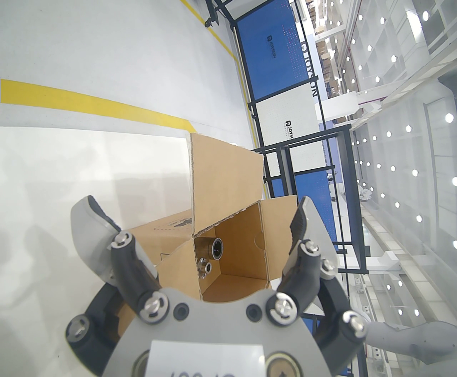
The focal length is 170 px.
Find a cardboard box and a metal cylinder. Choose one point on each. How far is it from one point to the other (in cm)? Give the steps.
Cardboard box: at (229, 208), depth: about 27.5 cm
Metal cylinder: at (208, 247), depth: about 39.0 cm
Gap in the image plane: about 10.9 cm
Depth gap = 39.0 - 27.5 = 11.5 cm
Distance = sqrt(gap in the image plane^2 + depth gap^2) = sqrt(10.9^2 + 11.5^2) = 15.8 cm
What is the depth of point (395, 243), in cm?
415.4
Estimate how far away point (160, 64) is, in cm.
131.3
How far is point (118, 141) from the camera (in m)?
0.306
